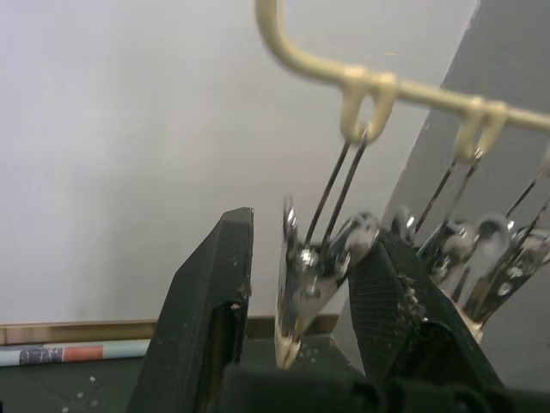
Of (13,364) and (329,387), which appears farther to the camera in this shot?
(13,364)

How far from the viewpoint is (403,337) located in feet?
0.21

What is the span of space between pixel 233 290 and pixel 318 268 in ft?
0.11

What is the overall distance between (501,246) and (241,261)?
0.436 feet

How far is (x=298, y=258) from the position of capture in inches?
3.76

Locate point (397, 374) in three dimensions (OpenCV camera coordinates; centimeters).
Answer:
(2.4, 3.3, 6.6)

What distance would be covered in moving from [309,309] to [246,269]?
0.135ft

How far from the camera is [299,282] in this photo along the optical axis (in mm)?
99

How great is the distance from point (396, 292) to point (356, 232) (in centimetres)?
1.9

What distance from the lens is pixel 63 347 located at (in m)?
0.90

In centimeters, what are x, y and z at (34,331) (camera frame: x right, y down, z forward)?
(-63.0, 32.9, 86.0)

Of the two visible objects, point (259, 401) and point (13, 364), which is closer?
point (259, 401)

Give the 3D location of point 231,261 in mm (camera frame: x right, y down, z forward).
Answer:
(-10, 12, 73)

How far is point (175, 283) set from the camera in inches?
2.76

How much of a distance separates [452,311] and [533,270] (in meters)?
0.13

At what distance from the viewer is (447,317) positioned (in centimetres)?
6.6

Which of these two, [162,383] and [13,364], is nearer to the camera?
[162,383]

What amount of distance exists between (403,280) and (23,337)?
1095 millimetres

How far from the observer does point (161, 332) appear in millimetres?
61

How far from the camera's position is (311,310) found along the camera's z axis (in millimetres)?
105

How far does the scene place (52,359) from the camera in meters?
0.89
